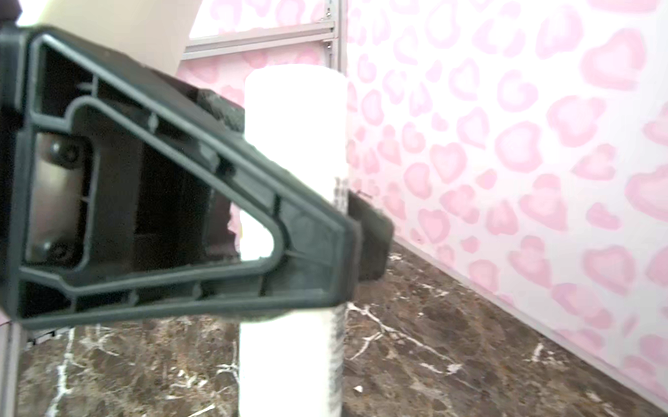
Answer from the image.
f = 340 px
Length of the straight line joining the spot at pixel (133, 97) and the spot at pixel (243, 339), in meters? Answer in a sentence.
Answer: The 3D distance between the spot at pixel (133, 97) and the spot at pixel (243, 339) comes to 0.055 meters.
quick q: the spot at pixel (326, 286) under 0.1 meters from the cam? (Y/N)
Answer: Y.
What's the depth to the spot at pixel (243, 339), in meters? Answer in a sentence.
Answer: Along the camera's viewing axis, the spot at pixel (243, 339) is 0.075 meters out.
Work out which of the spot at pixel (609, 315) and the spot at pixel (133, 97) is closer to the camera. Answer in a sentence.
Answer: Of the spot at pixel (609, 315) and the spot at pixel (133, 97), the camera is closer to the spot at pixel (133, 97).
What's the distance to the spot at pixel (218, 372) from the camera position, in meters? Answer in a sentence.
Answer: From the lens, the spot at pixel (218, 372) is about 0.478 meters away.
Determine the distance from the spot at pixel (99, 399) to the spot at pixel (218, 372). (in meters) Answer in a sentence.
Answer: Going straight from the spot at pixel (99, 399) to the spot at pixel (218, 372) covers 0.169 meters.
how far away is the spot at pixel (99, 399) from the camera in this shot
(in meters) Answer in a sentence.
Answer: The camera is separated from the spot at pixel (99, 399) by 0.433 meters.
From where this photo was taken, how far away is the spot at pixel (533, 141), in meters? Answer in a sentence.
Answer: In camera coordinates, the spot at pixel (533, 141) has a depth of 0.538 meters.
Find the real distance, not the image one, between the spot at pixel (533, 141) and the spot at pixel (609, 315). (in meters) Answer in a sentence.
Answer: The spot at pixel (609, 315) lies at a distance from the spot at pixel (533, 141) of about 0.250 meters.
